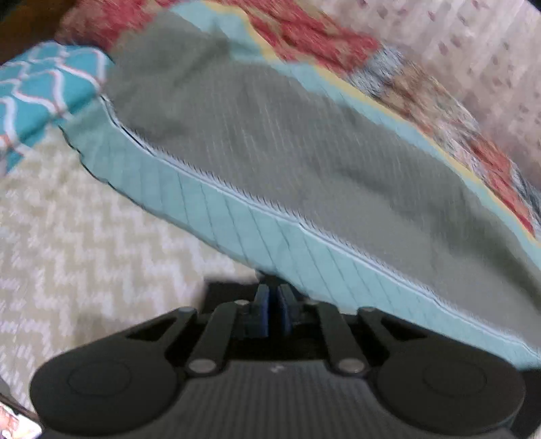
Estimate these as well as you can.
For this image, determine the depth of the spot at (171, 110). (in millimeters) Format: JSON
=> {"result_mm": 319}
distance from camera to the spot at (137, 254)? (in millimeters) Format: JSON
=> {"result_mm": 223}
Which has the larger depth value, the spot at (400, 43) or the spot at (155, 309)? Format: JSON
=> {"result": "spot at (400, 43)"}
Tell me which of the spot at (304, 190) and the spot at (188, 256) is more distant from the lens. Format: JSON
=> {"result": "spot at (304, 190)"}
